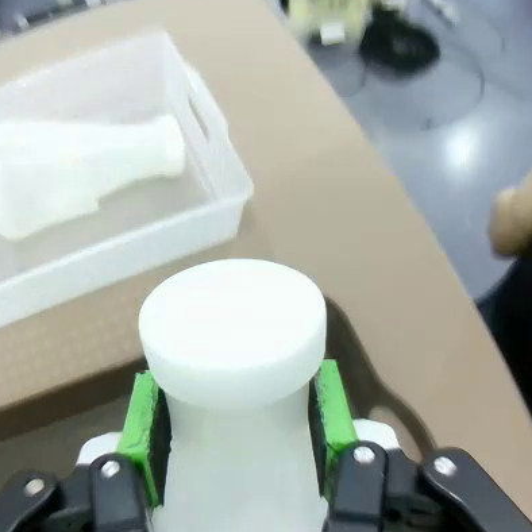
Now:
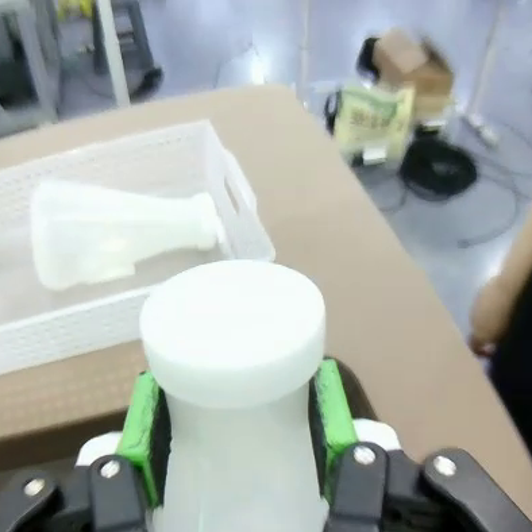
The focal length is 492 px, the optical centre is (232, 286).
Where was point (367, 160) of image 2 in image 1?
[326, 39]
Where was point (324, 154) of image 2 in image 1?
[290, 56]
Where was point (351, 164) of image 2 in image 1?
[309, 44]
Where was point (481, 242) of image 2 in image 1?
[445, 123]
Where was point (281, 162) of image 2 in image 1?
[246, 67]
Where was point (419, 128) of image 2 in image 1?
[377, 7]
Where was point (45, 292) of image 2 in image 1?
[4, 243]
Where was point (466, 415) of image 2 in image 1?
[454, 341]
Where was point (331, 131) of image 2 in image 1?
[286, 11]
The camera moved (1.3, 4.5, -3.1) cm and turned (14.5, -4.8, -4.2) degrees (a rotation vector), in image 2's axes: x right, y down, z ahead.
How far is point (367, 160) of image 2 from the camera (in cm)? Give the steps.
Match in image 1: (326, 39)
Lens distortion: too large to triangulate
Depth ~ 183.4 cm
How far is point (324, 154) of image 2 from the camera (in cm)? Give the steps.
Match in image 1: (290, 56)
Lens distortion: too large to triangulate
Depth ~ 58.4 cm
